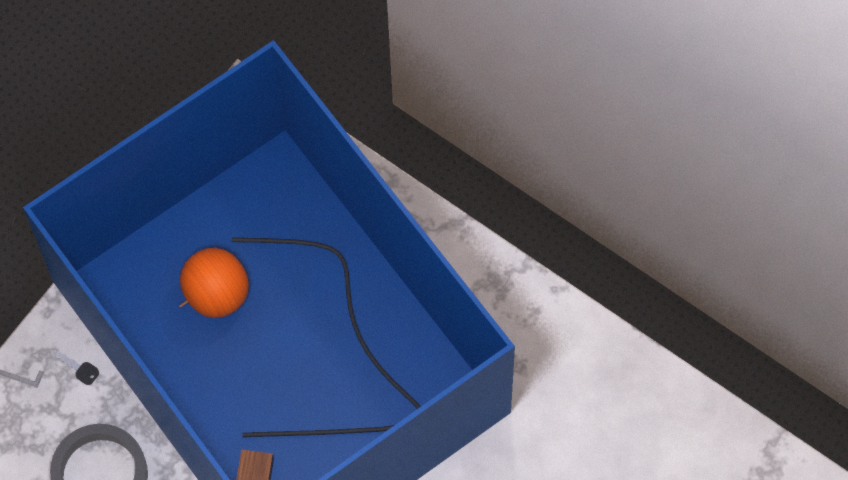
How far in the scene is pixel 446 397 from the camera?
8.789ft

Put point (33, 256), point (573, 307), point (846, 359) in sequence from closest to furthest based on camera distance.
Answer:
point (573, 307) → point (846, 359) → point (33, 256)

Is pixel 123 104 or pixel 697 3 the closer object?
pixel 697 3

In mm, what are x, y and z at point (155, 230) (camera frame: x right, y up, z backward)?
(-283, 10, -2964)

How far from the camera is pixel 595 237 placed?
365.1 cm

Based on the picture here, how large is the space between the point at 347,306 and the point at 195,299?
0.164 m

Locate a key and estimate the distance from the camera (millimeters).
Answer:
(81, 369), 2911 millimeters

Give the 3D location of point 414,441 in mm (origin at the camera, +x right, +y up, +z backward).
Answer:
(-9, -196, -2736)

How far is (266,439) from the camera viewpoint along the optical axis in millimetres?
2883

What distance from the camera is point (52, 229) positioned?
9.250 ft

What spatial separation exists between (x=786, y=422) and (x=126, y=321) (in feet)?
3.321

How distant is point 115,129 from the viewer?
372.0cm

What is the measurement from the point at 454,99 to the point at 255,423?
0.796m

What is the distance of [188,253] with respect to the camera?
2.955 metres

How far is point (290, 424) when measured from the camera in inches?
113.71

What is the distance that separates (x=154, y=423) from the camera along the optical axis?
289.4cm

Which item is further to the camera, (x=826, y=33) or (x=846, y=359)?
(x=846, y=359)

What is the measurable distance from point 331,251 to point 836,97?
0.549 m
